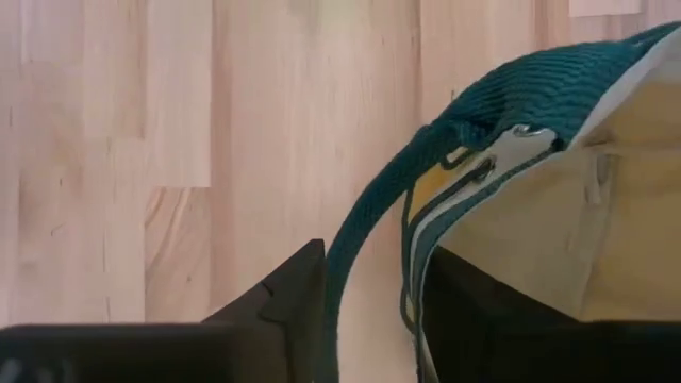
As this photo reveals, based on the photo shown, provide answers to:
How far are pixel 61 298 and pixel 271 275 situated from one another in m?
0.243

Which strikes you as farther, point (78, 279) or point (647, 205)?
point (78, 279)

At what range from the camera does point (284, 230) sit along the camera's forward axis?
22.4 centimetres

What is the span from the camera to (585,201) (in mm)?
205

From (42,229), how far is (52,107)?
0.085m

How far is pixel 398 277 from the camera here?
218mm

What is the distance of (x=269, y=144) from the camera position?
0.227 m

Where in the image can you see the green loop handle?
(356, 239)

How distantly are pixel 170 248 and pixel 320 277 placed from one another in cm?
18.1

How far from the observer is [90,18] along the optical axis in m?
0.239

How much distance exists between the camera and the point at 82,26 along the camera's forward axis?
9.42 inches

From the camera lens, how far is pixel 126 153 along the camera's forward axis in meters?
0.234

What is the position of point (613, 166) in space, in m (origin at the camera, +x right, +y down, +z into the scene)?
(0.165, -0.016, 0.204)

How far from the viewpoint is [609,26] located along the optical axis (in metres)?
0.213

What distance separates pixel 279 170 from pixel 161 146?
83mm

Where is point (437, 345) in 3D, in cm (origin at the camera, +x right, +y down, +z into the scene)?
(2.5, 3.7, 8.5)

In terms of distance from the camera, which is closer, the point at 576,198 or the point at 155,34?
the point at 576,198
